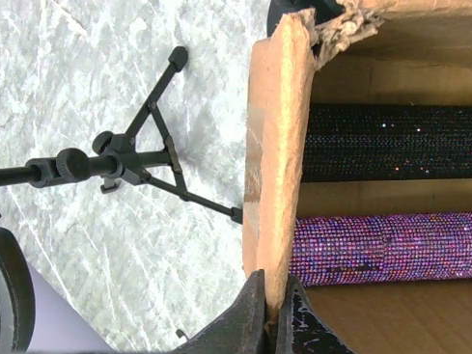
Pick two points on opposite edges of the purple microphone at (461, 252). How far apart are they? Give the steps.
Physical span ≈ 3.7 cm
Endpoints: (460, 213), (462, 278)
Span in the image = √((462 − 460)² + (278 − 213)²) = 65 px
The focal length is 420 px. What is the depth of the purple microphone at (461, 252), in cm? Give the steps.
Depth = focal length × physical span / span in the image = 420 × 3.7 / 65 = 23.9 cm
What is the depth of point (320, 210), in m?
0.238
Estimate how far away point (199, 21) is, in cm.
37.2
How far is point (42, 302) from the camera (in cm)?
51.1
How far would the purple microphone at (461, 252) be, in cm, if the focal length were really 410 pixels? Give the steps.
Depth = focal length × physical span / span in the image = 410 × 3.7 / 65 = 23.3 cm
